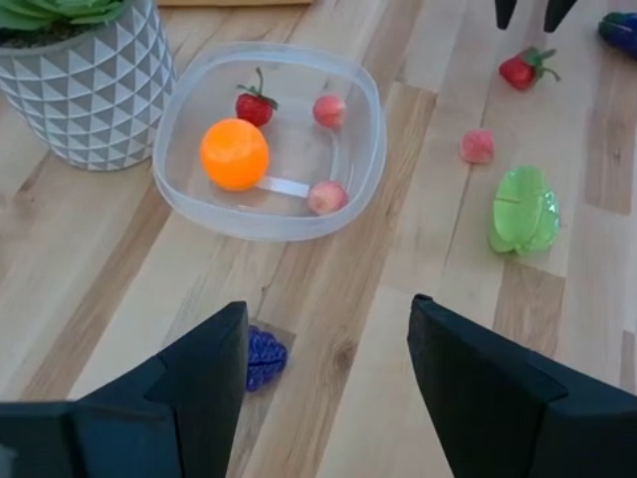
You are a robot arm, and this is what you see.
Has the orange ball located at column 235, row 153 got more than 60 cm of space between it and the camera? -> Nope
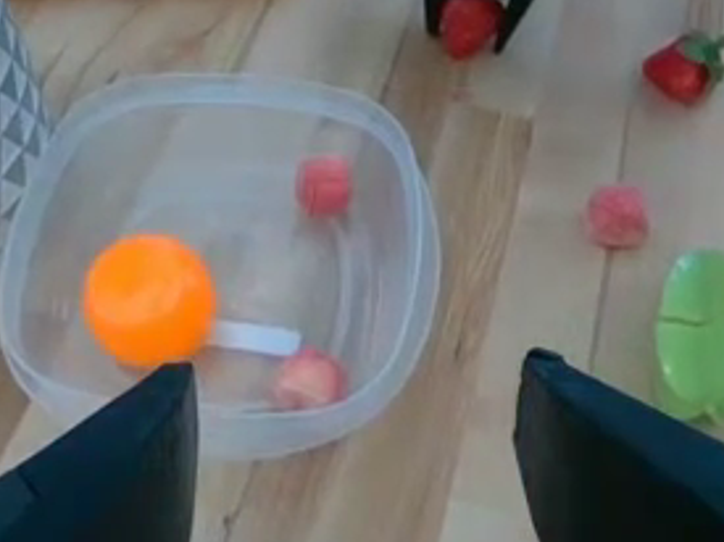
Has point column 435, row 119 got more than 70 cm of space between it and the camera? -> Nope
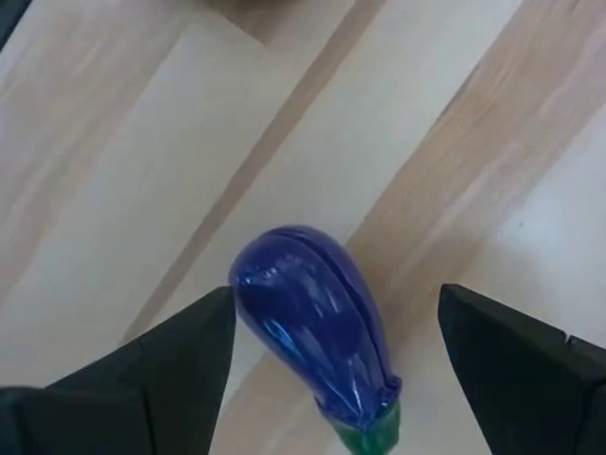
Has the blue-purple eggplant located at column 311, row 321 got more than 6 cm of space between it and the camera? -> Yep
